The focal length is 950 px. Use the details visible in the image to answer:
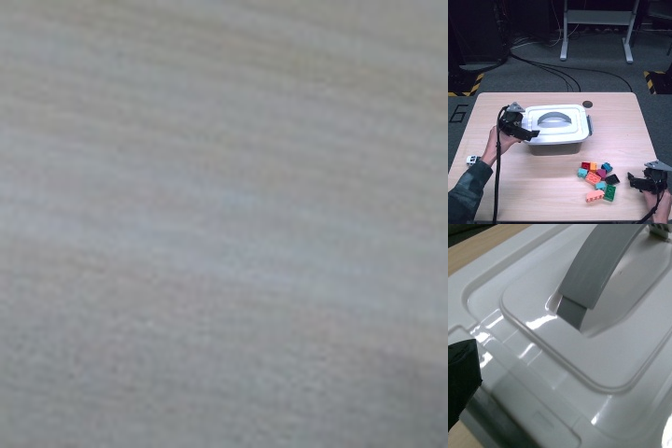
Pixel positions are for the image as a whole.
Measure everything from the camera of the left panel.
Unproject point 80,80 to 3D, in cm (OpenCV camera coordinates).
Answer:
(-2.0, -2.0, 13.1)

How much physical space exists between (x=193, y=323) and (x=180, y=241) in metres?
0.012

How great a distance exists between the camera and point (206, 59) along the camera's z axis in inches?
5.44

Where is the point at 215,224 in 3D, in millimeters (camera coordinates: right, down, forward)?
(-2, 0, 123)

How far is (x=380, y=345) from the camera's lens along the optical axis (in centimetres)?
11.9

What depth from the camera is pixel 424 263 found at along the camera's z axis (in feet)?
0.416

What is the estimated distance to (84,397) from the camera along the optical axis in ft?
0.348

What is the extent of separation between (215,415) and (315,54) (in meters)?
0.058

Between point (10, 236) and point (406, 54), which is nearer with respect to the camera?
point (10, 236)

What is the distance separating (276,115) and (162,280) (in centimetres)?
3.1

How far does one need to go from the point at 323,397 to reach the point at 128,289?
25mm

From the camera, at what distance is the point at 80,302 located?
0.113m

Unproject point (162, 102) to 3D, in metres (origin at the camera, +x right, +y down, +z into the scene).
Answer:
(-0.009, -0.016, 0.132)

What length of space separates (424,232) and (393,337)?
16 millimetres

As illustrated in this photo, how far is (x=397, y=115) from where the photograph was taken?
139 mm

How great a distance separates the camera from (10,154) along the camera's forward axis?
0.401 feet

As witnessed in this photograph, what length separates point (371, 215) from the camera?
12.9 cm

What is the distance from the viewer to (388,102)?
0.140m

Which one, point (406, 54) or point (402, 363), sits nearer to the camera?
point (402, 363)
